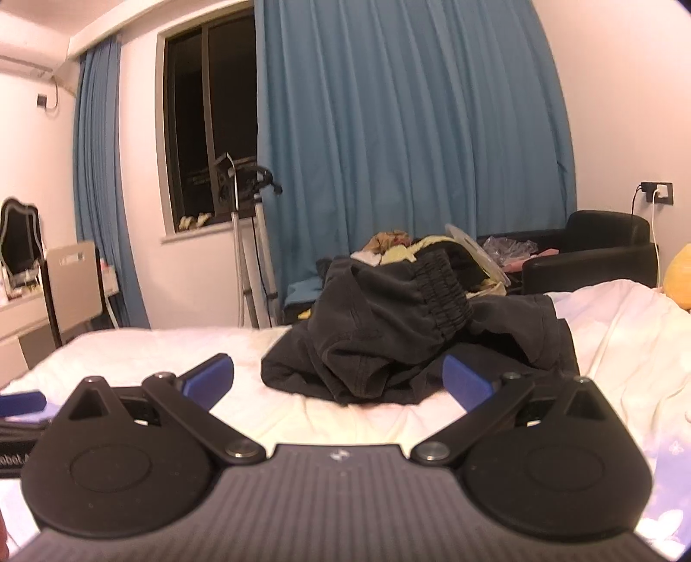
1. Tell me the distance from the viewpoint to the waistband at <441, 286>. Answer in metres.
roughly 0.38 m
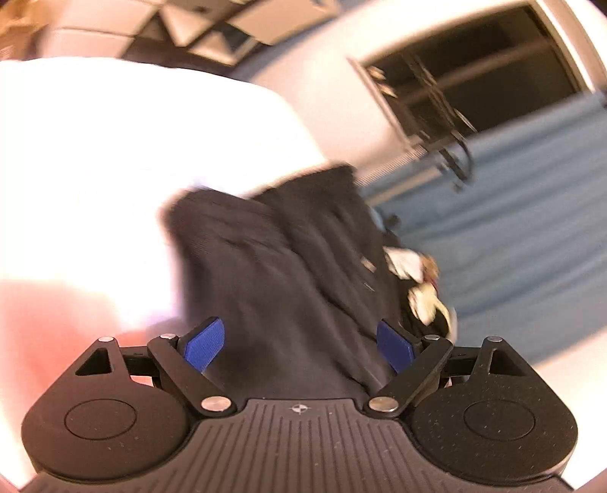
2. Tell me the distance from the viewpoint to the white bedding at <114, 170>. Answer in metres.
roughly 0.18 m
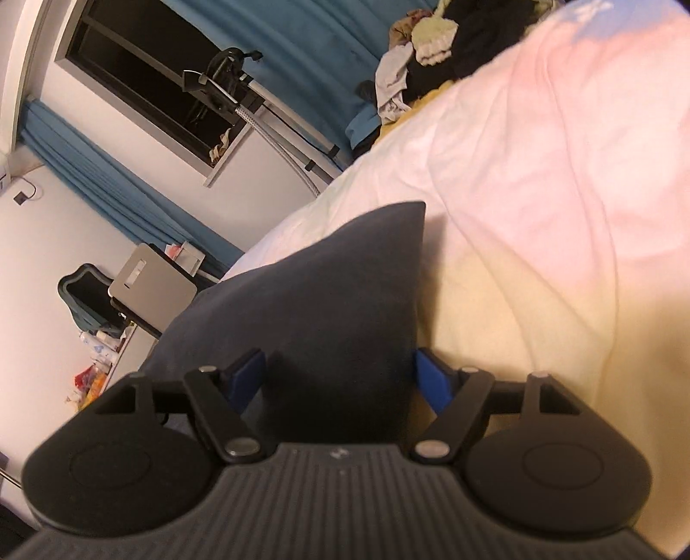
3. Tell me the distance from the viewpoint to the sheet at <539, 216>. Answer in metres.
roughly 0.15 m
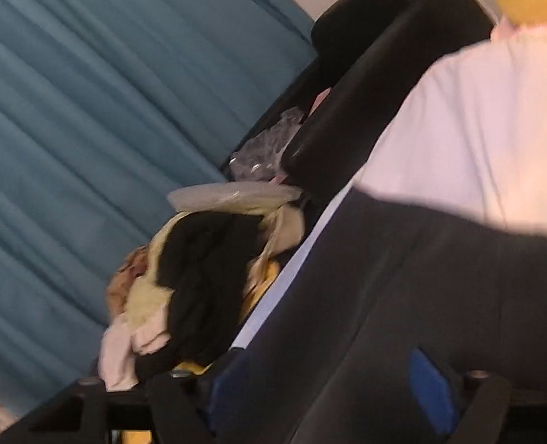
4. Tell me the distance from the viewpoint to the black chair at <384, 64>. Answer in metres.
roughly 0.76 m
